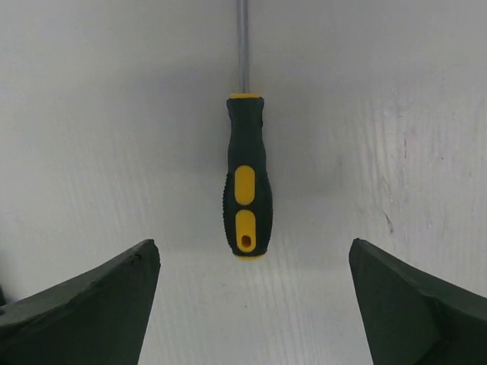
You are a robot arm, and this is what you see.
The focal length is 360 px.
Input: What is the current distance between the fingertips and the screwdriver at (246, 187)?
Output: 3.3 centimetres.
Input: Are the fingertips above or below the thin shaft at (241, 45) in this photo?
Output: Below.
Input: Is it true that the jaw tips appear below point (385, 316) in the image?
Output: No.
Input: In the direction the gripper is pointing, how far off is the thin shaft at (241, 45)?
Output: 8.8 centimetres.
